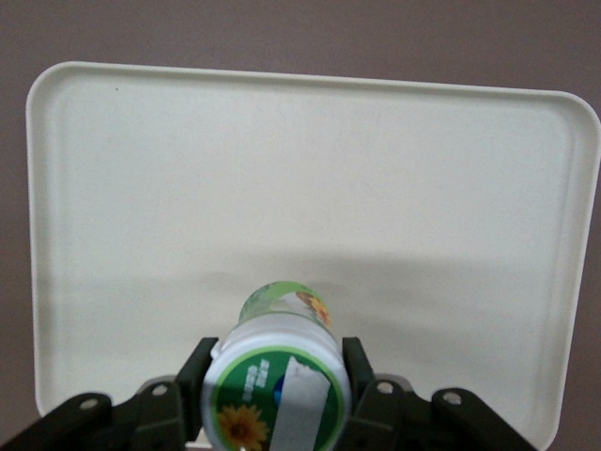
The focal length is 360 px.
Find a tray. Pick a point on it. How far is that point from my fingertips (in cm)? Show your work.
Where the fingertips would meet: pixel (282, 350), depth ≈ 15.5 cm
Tray: pixel (428, 206), depth ≈ 25.8 cm
Forward = object depth - fingertip depth = 25.8 - 15.5 = 10.3 cm
Right of the fingertips ≈ 9.8 cm
Down from the fingertips ≈ -6.7 cm
Straight-line distance = √(forward² + right² + down²) = √(10.3² + 9.8² + (-6.7)²) = 15.7 cm
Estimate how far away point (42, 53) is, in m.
0.25
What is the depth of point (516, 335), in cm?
26.8
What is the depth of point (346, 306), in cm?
26.7
